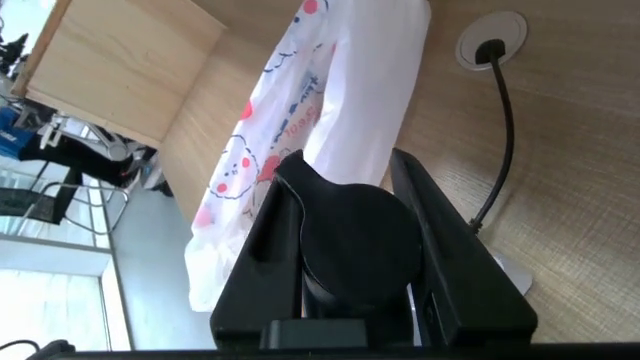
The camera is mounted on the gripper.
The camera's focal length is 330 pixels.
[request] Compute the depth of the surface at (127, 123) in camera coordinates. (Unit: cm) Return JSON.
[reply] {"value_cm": 71.4}
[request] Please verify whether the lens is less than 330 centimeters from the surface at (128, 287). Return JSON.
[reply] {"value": true}
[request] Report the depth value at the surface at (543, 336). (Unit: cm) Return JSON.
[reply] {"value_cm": 21.3}
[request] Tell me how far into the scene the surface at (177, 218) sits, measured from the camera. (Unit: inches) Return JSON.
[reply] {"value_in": 84.2}
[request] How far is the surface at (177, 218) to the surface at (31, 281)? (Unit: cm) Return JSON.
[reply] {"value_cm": 132.4}
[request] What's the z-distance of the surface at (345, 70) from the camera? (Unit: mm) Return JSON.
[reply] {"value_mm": 263}
